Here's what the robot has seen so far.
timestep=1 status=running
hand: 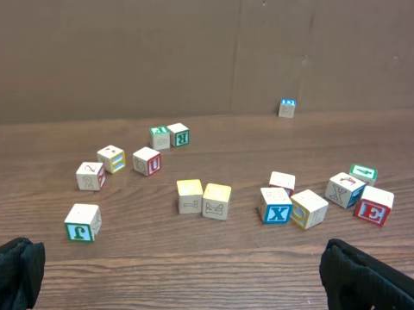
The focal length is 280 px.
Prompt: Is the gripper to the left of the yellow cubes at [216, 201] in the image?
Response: yes

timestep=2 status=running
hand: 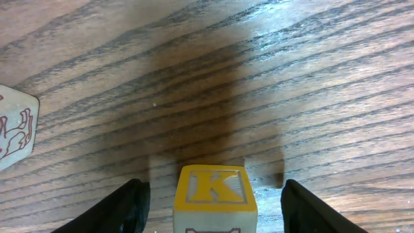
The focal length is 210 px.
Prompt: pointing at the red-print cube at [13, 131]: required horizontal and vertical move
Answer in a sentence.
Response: Relative to where the gripper currently aims, the red-print cube at [13, 131] lies 3.0 in to the left and 1.2 in up.

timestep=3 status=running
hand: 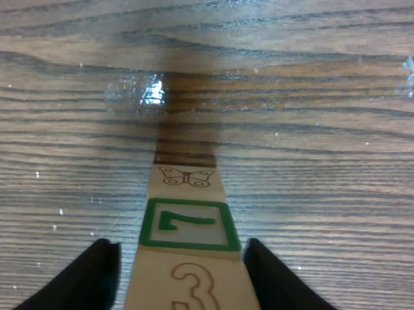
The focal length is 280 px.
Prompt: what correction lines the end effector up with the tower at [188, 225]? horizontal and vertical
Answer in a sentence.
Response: Lining up the fingers on the tower at [188, 225] means moving them 0.2 in to the right and 0.5 in up.

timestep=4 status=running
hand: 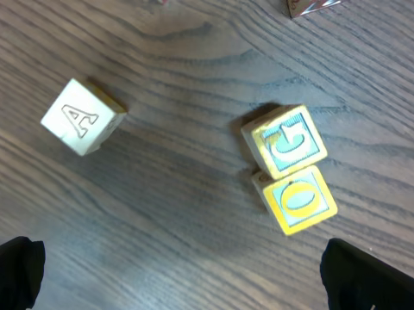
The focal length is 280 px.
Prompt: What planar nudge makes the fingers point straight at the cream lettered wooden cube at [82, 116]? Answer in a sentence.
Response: The sideways and vertical offset from the gripper's axis to the cream lettered wooden cube at [82, 116] is 1.8 in to the left and 1.0 in up.

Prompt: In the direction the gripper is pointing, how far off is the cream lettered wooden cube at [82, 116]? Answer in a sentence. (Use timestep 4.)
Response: Moving straight along its axis, the tool tip reaches the level of the cream lettered wooden cube at [82, 116] after 2.7 in.

